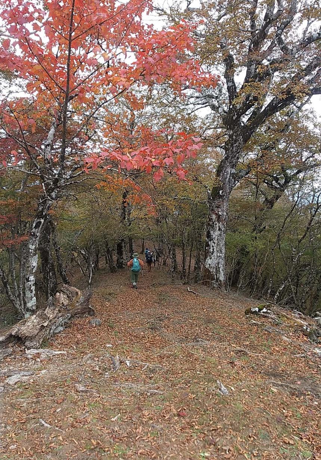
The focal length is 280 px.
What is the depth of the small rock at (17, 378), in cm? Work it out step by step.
Endpoints: (4, 382), (32, 371)
Physical size ~ 37.4 cm
Size in pixels = sqrt((32 - 4)**2 + (382 - 371)**2) = 30 px
Distance from the camera = focal length * physical size / size in pixels = 280 * 37.4 / 30 = 349.1 cm
